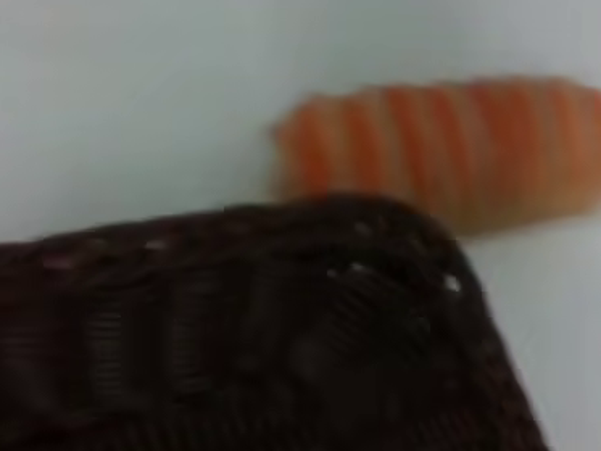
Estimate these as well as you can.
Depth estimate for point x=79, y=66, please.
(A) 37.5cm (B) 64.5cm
A

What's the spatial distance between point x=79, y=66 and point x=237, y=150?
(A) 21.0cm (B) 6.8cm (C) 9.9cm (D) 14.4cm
B

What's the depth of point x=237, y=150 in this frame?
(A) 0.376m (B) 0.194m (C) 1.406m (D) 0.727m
A

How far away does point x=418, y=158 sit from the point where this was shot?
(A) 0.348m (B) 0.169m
A

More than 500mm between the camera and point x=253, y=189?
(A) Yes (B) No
B

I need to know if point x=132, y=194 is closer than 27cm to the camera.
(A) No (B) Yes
A

